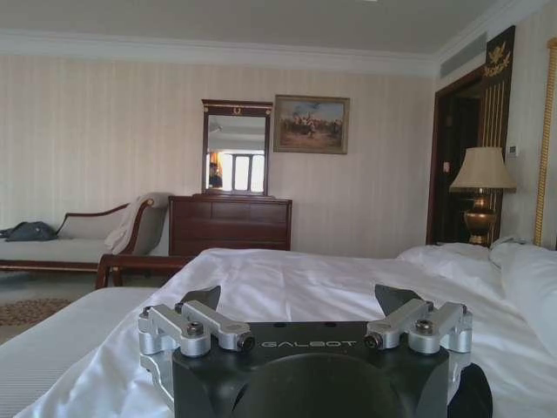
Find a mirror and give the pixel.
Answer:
(237, 146)

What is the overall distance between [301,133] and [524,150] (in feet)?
6.61

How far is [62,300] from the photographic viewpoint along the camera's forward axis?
2.76 metres

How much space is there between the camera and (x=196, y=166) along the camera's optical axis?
3662 mm

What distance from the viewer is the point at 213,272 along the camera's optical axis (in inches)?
52.29

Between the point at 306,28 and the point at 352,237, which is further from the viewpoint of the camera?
the point at 352,237

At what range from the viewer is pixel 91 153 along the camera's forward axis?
3598 mm

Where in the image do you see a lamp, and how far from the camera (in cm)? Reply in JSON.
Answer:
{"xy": [482, 170], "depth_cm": 241.1}

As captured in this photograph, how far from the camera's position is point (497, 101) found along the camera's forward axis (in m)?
2.68

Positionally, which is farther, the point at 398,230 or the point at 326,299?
the point at 398,230

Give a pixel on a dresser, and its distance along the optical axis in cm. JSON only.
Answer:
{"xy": [231, 225], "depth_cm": 323.7}

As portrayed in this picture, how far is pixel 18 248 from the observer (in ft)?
9.72

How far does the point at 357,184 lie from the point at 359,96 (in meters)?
0.95

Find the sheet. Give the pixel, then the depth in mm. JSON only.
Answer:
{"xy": [296, 279], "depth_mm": 1228}

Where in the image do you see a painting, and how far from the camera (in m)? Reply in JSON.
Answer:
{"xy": [311, 123], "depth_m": 3.688}

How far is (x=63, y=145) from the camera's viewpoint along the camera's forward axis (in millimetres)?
3578

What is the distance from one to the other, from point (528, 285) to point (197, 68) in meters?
3.51

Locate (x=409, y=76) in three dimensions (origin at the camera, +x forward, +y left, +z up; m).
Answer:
(3.720, -1.421, 1.505)

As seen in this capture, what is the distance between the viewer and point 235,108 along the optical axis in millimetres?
3578

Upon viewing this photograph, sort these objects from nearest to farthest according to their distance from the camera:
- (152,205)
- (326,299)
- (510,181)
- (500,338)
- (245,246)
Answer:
(500,338)
(326,299)
(510,181)
(152,205)
(245,246)

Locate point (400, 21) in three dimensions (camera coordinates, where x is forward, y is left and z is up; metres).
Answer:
(3.022, -1.080, 1.713)

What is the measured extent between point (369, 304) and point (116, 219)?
319.2 cm
